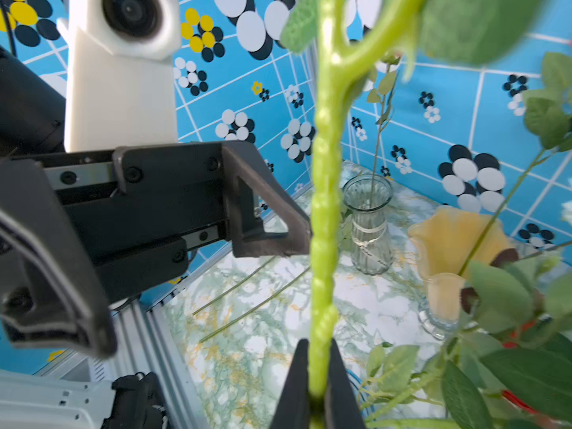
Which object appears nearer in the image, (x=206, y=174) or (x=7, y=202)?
(x=7, y=202)

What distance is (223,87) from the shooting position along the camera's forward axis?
2.108 feet

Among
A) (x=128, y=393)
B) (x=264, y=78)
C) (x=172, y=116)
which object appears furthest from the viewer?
(x=264, y=78)

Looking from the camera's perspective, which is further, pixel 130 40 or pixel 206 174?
pixel 206 174

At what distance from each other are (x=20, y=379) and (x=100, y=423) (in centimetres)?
11.8

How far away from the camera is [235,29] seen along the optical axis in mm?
597

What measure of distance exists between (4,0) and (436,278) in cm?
72.3

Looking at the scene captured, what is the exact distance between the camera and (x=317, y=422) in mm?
73

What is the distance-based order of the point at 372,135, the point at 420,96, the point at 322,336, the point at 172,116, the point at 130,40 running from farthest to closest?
the point at 372,135, the point at 420,96, the point at 172,116, the point at 130,40, the point at 322,336

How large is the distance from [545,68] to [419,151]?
1.066 feet

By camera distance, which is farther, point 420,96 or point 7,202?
point 420,96

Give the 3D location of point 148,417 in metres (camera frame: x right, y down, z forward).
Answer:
(-0.234, 0.326, 0.503)

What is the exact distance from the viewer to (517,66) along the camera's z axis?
402 millimetres

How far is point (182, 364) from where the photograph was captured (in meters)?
0.60

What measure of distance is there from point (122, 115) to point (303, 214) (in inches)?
3.88

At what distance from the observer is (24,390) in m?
0.38

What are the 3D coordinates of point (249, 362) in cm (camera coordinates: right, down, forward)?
(-7.1, 28.0, 56.7)

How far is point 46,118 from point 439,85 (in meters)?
0.62

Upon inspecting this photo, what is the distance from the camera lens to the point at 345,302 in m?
0.59

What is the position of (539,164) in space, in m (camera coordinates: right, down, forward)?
(0.473, -0.087, 0.458)

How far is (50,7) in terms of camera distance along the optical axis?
44.2cm

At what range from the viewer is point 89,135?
0.13m

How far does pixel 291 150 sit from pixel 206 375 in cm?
59.5
